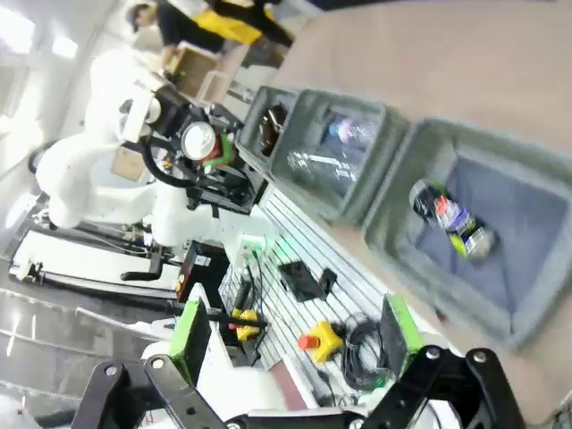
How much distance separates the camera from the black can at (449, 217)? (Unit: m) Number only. 0.39
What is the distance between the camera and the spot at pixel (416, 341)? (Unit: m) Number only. 0.10
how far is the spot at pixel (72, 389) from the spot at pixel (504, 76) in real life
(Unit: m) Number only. 3.59
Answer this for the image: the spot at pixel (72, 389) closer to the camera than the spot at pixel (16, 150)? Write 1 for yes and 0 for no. 1
